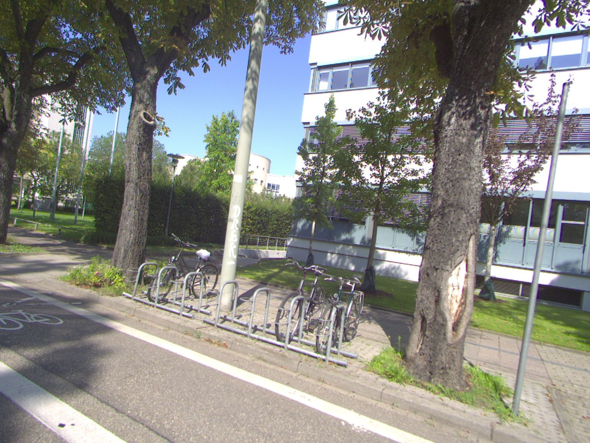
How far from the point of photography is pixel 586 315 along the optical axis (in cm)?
1200

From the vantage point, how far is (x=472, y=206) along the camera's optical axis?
4241mm

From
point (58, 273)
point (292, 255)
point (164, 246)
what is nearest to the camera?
point (58, 273)

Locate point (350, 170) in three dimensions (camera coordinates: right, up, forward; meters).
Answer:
(1.56, 1.39, 10.49)

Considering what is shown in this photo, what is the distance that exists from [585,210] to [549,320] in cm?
826

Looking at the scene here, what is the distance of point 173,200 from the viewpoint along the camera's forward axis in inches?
725

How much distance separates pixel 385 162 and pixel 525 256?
8.20 m

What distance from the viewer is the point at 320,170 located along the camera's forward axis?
15.6 m

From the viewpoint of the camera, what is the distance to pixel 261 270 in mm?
12824

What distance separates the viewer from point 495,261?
1507 centimetres

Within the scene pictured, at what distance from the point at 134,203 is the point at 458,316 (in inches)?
238

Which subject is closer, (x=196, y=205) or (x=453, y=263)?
(x=453, y=263)

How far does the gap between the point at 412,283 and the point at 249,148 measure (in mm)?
10297

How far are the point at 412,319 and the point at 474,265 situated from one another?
4.17m

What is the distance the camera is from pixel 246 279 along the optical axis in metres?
10.6

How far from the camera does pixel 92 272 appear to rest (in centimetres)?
734

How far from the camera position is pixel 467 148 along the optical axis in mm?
4315

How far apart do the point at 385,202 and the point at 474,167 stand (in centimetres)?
615

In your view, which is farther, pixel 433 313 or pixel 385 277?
pixel 385 277

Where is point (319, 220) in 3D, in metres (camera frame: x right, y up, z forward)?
(1.03, 0.01, 15.98)

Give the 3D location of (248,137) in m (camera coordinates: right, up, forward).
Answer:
(-0.83, 1.44, 6.48)

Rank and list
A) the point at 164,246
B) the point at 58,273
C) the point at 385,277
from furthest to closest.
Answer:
the point at 164,246, the point at 385,277, the point at 58,273

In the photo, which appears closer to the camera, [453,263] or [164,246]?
[453,263]
